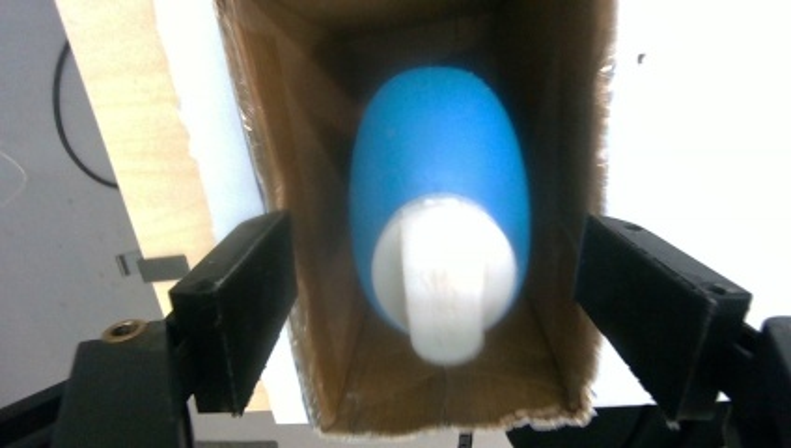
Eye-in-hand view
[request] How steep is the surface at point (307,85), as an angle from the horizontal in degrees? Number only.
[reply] 89
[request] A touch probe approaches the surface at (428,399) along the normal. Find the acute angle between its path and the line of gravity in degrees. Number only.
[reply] 84
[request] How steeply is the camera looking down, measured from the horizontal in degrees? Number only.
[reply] 71
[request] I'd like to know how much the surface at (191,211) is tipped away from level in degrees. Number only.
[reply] 0
